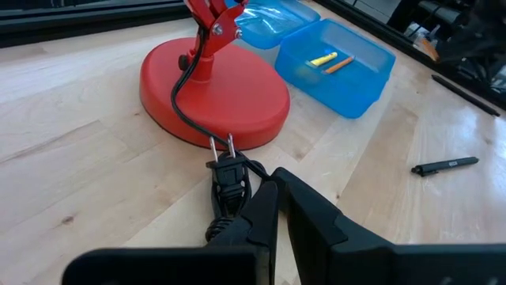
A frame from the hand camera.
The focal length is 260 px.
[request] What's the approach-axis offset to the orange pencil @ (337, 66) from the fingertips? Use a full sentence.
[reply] Depth-wise, along the approach, the orange pencil @ (337, 66) lies in front of the fingers by 32.2 cm.
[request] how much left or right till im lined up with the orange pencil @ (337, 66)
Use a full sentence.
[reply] The lateral move that lines the hand up with the orange pencil @ (337, 66) is 11.9 cm to the right.
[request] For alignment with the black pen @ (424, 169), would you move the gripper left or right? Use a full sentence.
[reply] To bring the tool in line with the black pen @ (424, 169), nudge it right.
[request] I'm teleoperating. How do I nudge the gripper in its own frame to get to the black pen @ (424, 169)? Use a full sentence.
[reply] Shift 18.1 cm to the right, 6.9 cm down and 16.4 cm forward.
